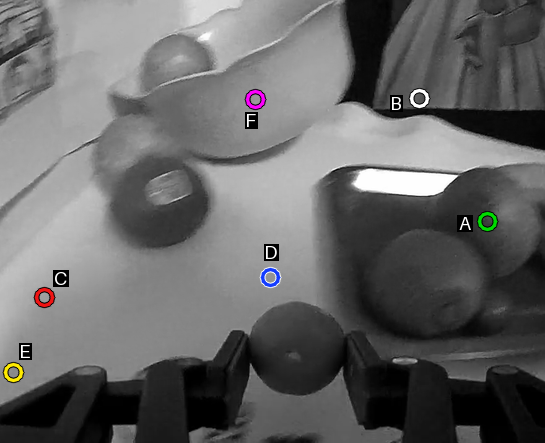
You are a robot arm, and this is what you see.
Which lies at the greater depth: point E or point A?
Point A lies farther out.

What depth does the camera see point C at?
Close to 23.6 cm.

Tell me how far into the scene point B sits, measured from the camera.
85.1 cm from the camera.

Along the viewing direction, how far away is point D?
Its depth is about 26.6 cm.

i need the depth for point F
Around 32.2 cm.

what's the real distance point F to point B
Estimated: 62.8 cm.

